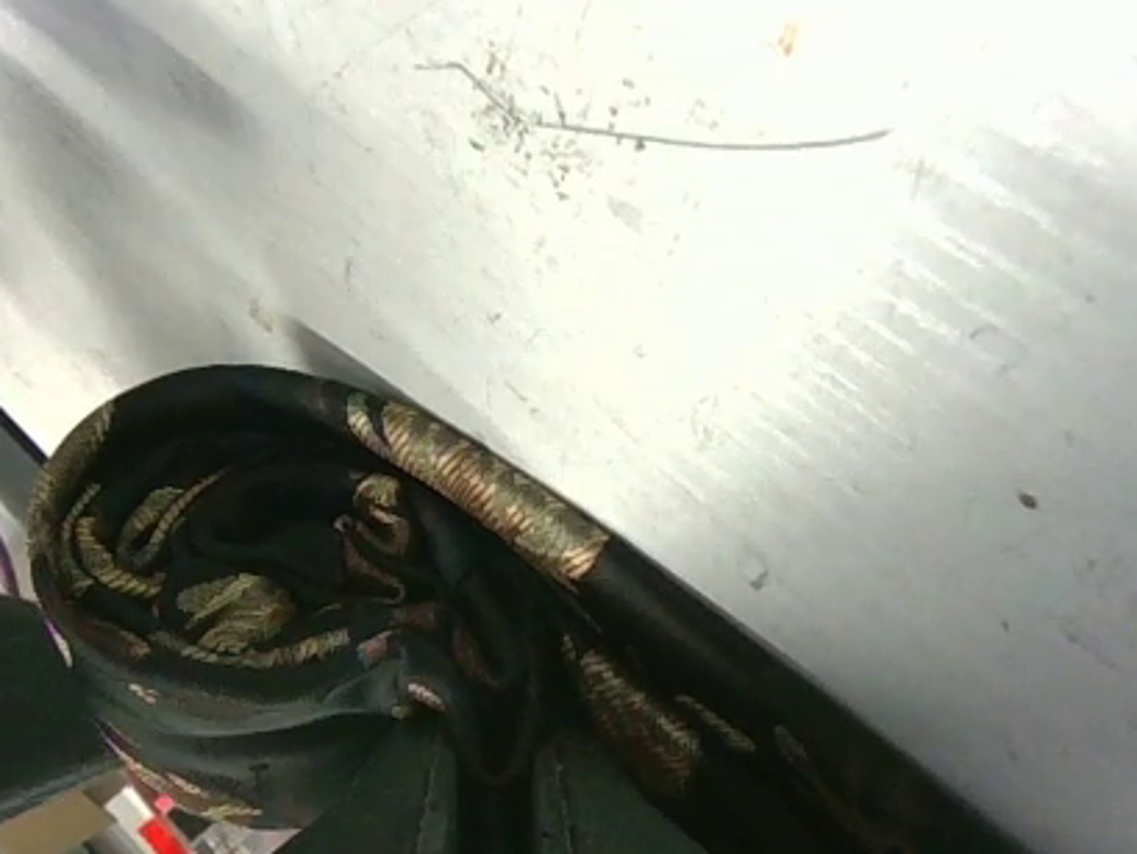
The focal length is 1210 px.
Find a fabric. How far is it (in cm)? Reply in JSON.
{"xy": [312, 577], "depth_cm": 13.3}
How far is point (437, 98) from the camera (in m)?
0.095
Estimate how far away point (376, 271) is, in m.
0.123
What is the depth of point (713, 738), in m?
0.117
